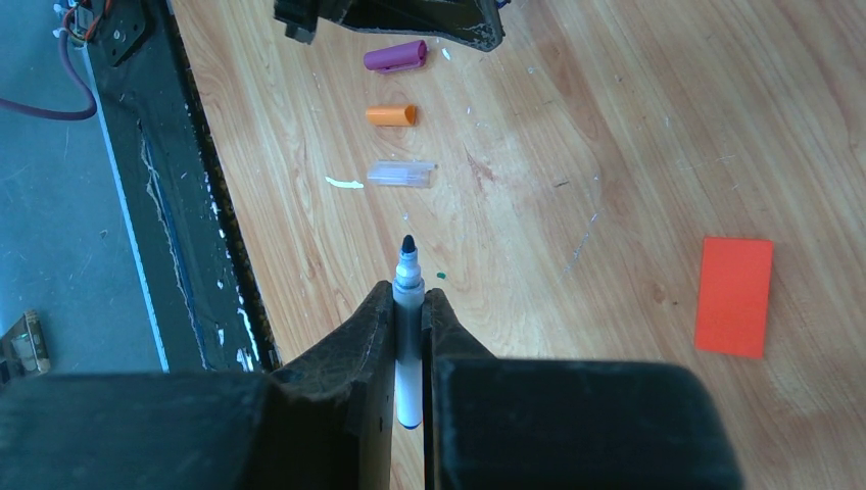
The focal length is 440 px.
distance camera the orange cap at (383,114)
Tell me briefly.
The depth is 0.272 m.
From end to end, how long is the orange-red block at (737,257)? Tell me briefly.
I'd put the orange-red block at (737,257) at 0.049 m.
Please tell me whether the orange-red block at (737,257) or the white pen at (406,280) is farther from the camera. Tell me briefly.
Looks like the orange-red block.
